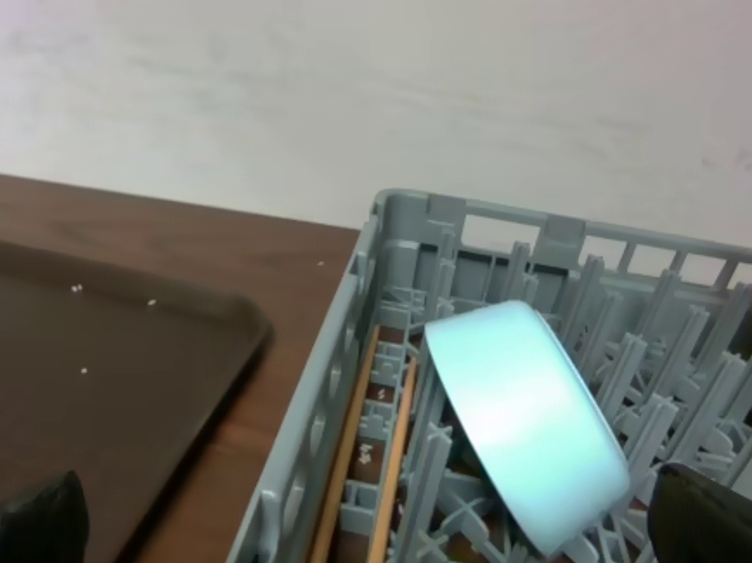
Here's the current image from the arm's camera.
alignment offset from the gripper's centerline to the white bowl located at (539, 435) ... Right: 7 centimeters / down: 6 centimeters
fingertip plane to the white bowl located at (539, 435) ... 10 centimeters
